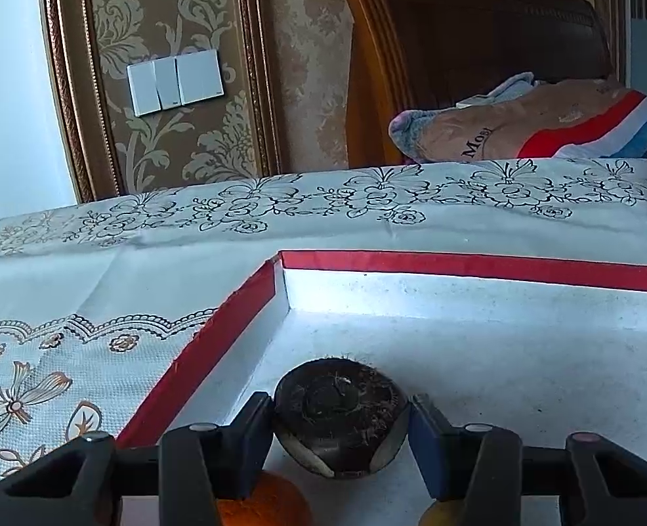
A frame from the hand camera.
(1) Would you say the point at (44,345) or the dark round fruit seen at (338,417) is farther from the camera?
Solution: The point at (44,345).
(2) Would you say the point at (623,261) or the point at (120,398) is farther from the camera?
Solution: The point at (623,261).
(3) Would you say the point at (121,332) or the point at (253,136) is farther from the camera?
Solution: The point at (253,136).
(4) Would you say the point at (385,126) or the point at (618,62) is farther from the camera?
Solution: The point at (618,62).
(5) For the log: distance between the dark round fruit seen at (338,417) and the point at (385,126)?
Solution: Estimated: 0.989m.
